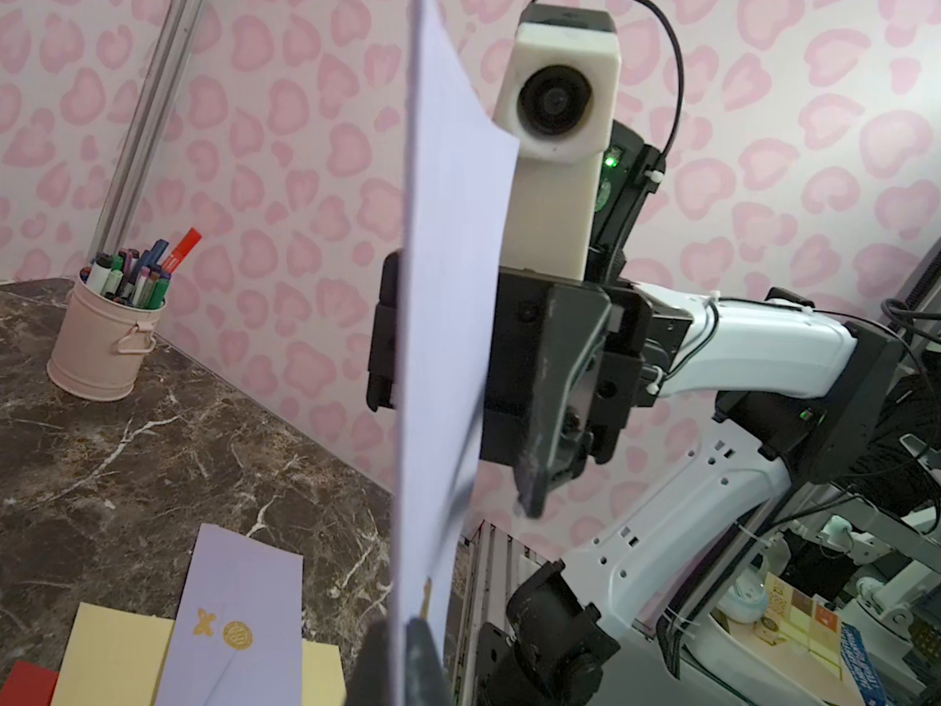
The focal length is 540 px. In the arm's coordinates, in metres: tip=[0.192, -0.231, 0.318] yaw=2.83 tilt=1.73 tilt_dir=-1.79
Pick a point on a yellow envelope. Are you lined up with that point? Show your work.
Yellow envelope: pixel (114, 654)
Going straight down, the gripper lands: below the picture
Error right in the picture ~ -0.072 m
Error up in the picture ~ 0.233 m
Picture right, in the arm's axes = (cos(yaw), sin(yaw)) = (cos(2.83), sin(2.83)) = (-0.952, 0.307)
Picture up, in the arm's axes = (-sin(yaw), cos(yaw)) = (-0.307, -0.952)
Move = error right * picture right + error up * picture up = -0.072 * (-0.952, 0.307) + 0.233 * (-0.307, -0.952) = (-0.003, -0.244) m
Target = tip + move = (0.192, -0.231) + (-0.003, -0.244) = (0.189, -0.475) m
Distance to move = sqrt((-0.003)**2 + (-0.244)**2) = 0.244 m
Lined up (within 0.02 m)? 0.244 >= 0.02, so no
